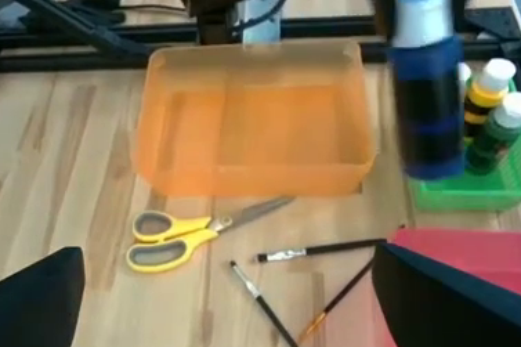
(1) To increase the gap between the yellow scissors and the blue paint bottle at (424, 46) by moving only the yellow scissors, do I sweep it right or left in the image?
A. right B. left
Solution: B
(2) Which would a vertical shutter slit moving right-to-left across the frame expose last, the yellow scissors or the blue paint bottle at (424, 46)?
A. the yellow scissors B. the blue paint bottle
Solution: A
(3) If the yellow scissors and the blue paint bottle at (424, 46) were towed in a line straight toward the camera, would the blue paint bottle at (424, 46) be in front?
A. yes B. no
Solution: A
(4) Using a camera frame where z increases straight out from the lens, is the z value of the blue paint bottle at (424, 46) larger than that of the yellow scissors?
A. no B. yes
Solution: A
